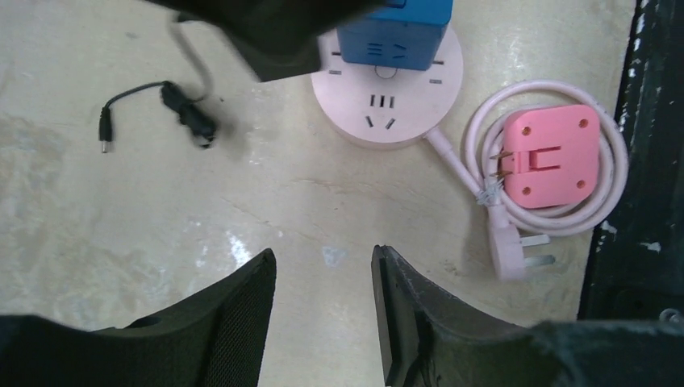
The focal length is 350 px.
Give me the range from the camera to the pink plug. 224 millimeters
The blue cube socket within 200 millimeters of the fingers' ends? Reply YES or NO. YES
